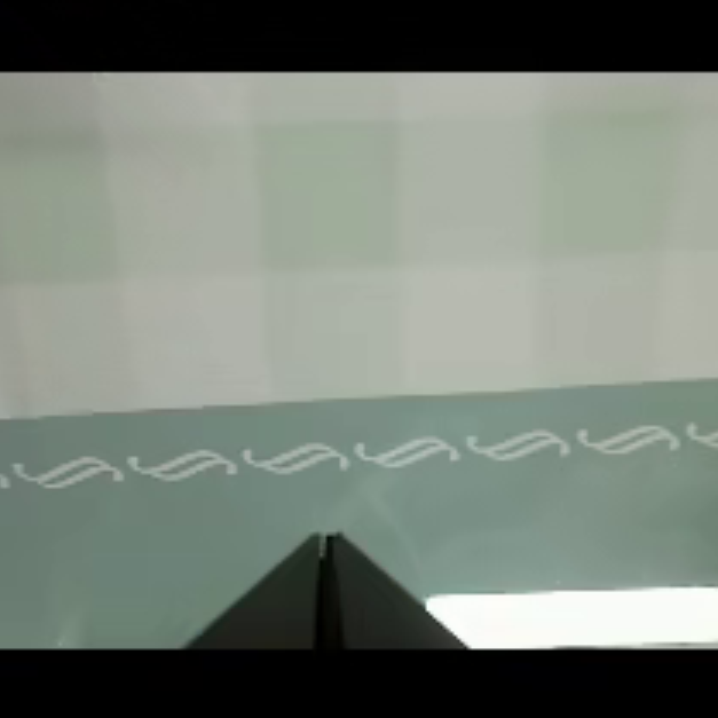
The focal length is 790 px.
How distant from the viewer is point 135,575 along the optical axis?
267 millimetres

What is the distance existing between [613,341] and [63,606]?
206mm

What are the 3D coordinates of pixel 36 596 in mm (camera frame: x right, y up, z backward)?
(-112, -82, -264)

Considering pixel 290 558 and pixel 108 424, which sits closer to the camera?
pixel 290 558

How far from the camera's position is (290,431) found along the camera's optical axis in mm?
256

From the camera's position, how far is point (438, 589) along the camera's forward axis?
0.280m

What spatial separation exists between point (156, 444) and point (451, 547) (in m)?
0.108

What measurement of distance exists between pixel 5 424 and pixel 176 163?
0.099 metres

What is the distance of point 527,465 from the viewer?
0.269 meters

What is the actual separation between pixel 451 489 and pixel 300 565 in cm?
10.8

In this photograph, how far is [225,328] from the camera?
24.4 centimetres

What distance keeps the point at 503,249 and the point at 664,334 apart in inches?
2.42

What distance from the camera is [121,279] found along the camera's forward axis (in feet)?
0.774

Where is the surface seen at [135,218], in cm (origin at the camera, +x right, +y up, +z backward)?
(-6.6, 4.1, -23.1)

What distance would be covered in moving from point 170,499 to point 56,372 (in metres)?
0.056

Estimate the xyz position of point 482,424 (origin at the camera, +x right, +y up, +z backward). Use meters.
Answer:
(0.041, -0.022, -0.263)

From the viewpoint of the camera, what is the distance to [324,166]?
0.764 feet

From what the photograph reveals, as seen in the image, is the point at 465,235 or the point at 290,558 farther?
the point at 465,235

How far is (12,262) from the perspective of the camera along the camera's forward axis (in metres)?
0.231

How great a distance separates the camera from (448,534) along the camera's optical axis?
0.274m

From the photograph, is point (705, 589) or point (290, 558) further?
point (705, 589)
